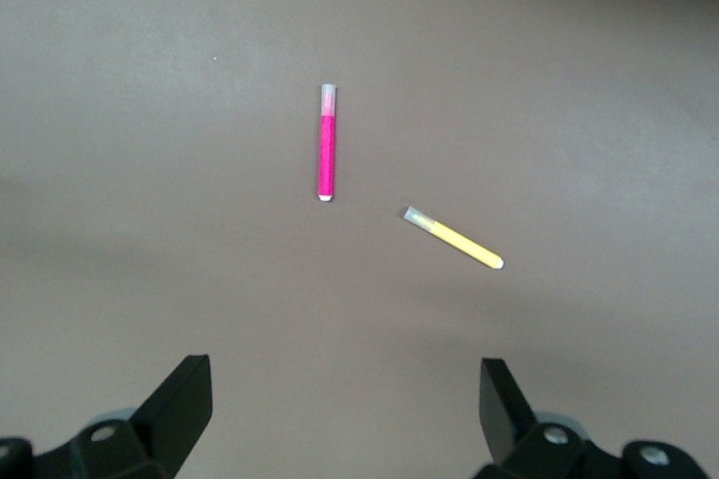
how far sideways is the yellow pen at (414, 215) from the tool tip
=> From here, 2.1 in to the right.
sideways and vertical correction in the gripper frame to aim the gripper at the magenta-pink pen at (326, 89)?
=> Shift 1.9 in to the left and 5.8 in up.
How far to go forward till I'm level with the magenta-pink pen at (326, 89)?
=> 15.0 in more.
